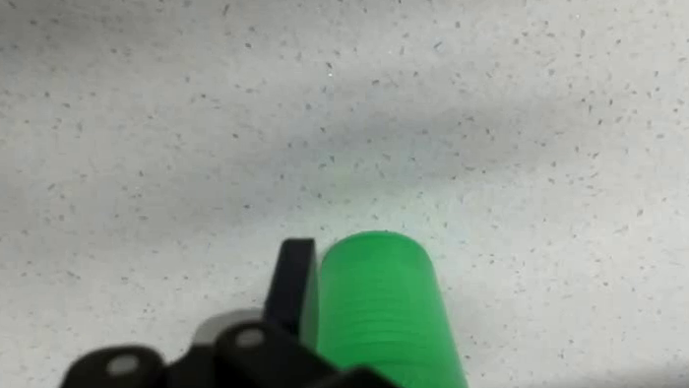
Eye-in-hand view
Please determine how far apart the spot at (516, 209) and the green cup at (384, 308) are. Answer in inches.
It's about 3.3 in.
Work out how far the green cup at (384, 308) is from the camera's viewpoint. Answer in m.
I'd estimate 0.308 m.
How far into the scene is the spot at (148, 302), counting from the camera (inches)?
Around 15.3 in.
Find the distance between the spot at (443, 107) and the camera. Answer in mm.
Estimated at 305 mm.
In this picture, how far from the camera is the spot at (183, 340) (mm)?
408 mm.
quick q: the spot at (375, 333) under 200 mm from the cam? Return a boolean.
False
